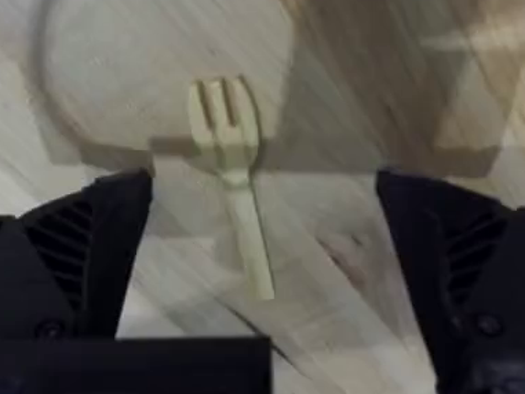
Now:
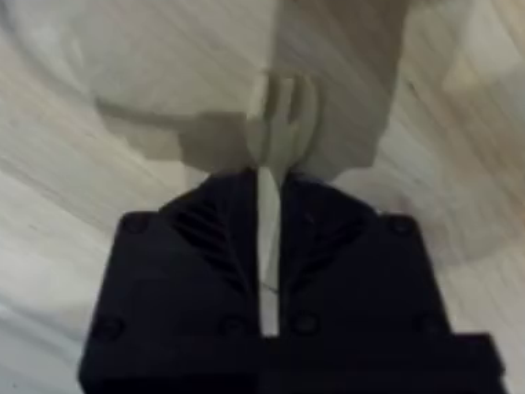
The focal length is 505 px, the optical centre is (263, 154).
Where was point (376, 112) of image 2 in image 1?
[355, 133]
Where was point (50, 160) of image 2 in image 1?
[33, 148]
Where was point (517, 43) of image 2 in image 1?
[487, 80]
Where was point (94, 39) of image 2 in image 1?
[98, 30]
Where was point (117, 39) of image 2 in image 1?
[120, 33]
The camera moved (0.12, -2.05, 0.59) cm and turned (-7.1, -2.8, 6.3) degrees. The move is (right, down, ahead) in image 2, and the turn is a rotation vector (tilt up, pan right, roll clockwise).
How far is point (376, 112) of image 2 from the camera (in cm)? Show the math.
Match in image 1: (355, 133)
Lens distortion: small
With the camera's turn undone = (355, 133) rotated by (7.1, 2.8, -6.3) degrees = (376, 58)
Shift in y = 58 − 112 = -54 px
Pixels from centre = 58 − 154 = -96 px
Depth = (focal length × move down − pixels from centre × move ahead) / shift = (505 × (-2.05) − (-96) × 0.59) / (-54) = (-1035.25 − (-56.64)) / (-54) = -978.61 / (-54) = 18.1 cm
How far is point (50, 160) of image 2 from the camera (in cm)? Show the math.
Match in image 1: (33, 148)
Lens distortion: small
With the camera's turn undone = (33, 148) rotated by (7.1, 2.8, -6.3) degrees = (58, 110)
Shift in y = 110 − 160 = -50 px
Pixels from centre = 110 − 154 = -44 px
Depth = (focal length × move down − pixels from centre × move ahead) / shift = (505 × (-2.05) − (-44) × 0.59) / (-50) = (-1035.25 − (-25.96)) / (-50) = -1009.29 / (-50) = 20.2 cm
